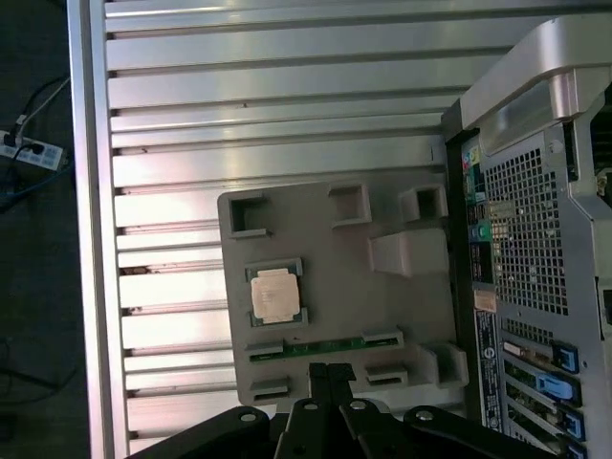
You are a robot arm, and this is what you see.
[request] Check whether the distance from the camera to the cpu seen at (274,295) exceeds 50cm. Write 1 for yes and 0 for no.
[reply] 0
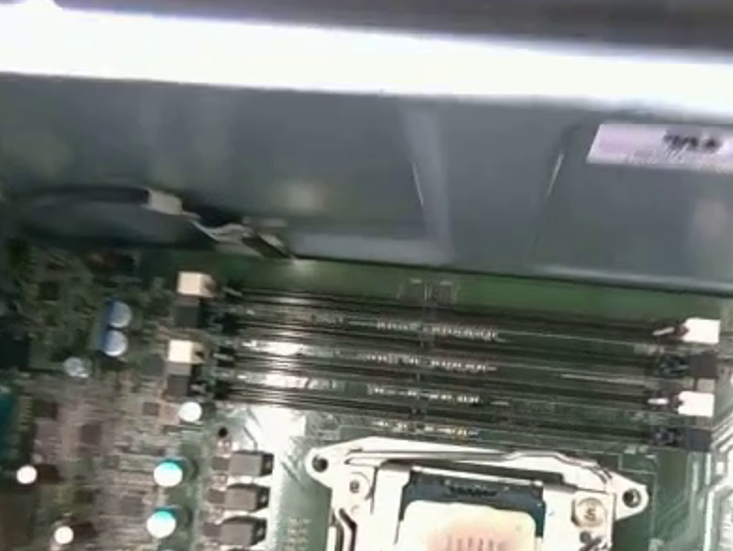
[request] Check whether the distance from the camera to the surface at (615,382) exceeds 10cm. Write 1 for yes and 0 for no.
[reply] 1
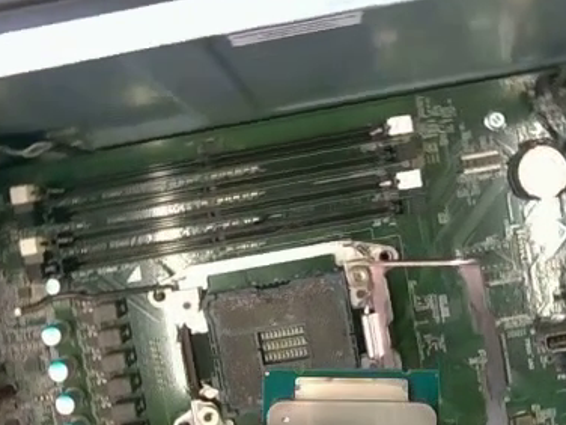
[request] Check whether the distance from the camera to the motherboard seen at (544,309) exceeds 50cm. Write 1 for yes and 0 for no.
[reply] 0
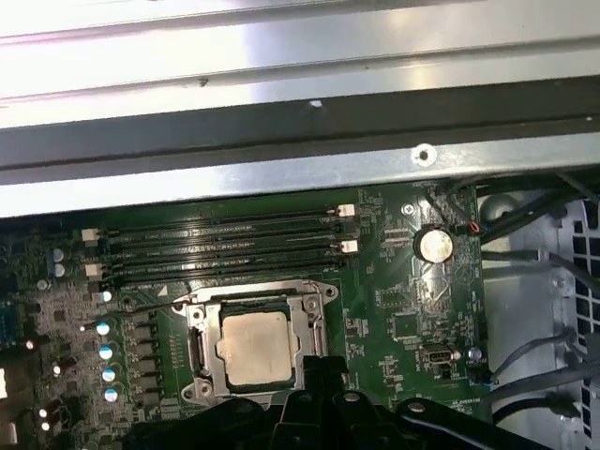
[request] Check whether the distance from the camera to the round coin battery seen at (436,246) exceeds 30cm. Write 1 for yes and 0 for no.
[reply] 0
